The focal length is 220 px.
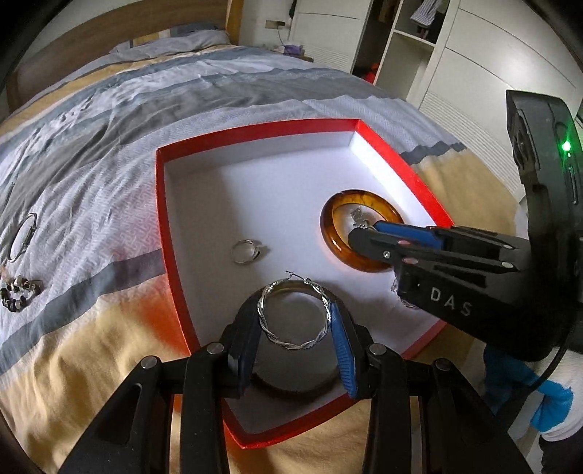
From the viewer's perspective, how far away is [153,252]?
0.13 meters

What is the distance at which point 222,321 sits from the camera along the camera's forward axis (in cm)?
12.3

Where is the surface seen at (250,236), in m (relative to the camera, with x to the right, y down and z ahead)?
(-0.033, -0.009, 0.158)

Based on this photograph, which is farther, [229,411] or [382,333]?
[382,333]

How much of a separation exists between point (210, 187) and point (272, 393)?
0.16 m

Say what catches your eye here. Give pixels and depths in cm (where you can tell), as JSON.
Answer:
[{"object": "twisted silver hoop", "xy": [294, 316]}, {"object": "dark bangle", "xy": [291, 386]}, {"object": "bedspread", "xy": [109, 120]}, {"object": "bracelet", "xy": [23, 236]}, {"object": "red box", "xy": [254, 129], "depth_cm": 17.5}]

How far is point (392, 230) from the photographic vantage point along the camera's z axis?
6.24 inches

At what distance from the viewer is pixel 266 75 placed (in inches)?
16.00

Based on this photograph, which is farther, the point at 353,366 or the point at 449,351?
the point at 449,351

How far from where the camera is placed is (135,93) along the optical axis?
0.32 meters

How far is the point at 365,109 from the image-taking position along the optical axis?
32.6 cm

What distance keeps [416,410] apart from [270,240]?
0.513 feet

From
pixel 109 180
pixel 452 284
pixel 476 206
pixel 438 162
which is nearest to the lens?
pixel 452 284

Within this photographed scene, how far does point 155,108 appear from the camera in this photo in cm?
26.0

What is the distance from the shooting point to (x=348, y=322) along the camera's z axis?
3.77 inches

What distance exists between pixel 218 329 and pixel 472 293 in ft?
0.41

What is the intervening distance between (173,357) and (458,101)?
4.414 ft

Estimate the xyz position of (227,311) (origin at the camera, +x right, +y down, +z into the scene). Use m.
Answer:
(-0.041, 0.038, 0.127)
